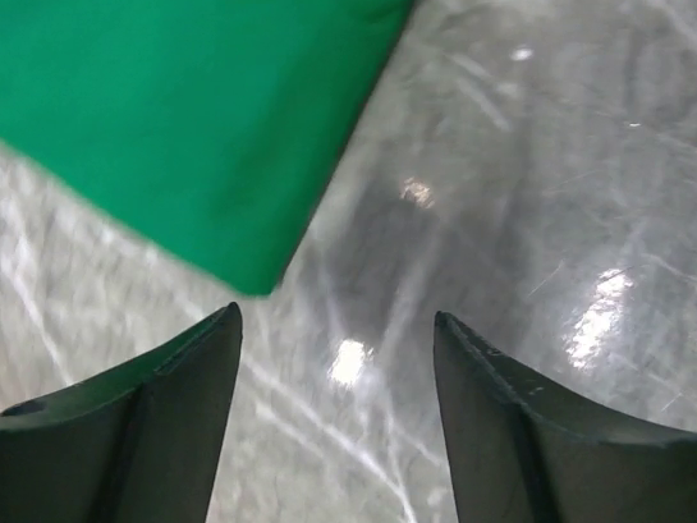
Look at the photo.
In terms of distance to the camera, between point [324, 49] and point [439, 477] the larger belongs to point [439, 477].
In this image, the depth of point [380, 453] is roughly 19.0 cm.
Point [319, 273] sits 18.4 cm from the camera.
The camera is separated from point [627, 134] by 14.9 cm.
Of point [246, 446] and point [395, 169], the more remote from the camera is point [246, 446].
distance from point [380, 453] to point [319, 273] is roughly 7.3 cm
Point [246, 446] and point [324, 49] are 15.6 cm apart.
